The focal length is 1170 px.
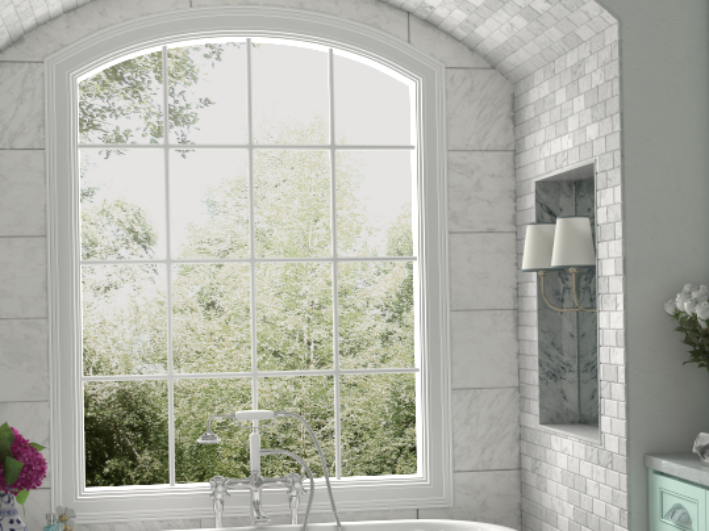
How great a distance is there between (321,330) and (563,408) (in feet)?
17.7

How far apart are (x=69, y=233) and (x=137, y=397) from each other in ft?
17.2

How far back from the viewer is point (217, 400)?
10289 mm

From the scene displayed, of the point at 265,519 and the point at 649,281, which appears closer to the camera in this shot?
the point at 649,281

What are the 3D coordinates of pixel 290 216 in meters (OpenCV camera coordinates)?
(-0.58, -0.44, 10.47)

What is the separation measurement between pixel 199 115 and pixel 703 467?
718 centimetres

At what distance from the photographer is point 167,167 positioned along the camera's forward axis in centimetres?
526

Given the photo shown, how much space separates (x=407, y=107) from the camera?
35.1 feet

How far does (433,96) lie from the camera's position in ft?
17.9

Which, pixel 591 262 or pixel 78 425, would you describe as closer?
pixel 591 262

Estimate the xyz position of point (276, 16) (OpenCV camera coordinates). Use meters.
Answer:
(-0.36, -1.14, 5.35)

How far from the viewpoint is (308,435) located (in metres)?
10.4

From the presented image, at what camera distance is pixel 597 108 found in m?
4.55

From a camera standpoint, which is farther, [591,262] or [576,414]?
[576,414]

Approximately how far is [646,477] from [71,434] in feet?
8.08

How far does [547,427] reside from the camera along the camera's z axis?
5105 millimetres

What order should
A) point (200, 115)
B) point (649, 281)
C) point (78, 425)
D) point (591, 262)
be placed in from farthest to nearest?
point (200, 115) > point (78, 425) > point (591, 262) > point (649, 281)

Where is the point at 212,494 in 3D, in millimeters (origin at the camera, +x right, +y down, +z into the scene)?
(-608, 982, 4941)

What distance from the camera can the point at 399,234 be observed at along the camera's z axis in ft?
34.9

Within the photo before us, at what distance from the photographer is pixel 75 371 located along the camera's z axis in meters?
5.12

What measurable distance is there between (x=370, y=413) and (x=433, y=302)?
5.25 meters

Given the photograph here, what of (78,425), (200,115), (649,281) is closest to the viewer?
(649,281)

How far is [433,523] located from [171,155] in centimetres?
596
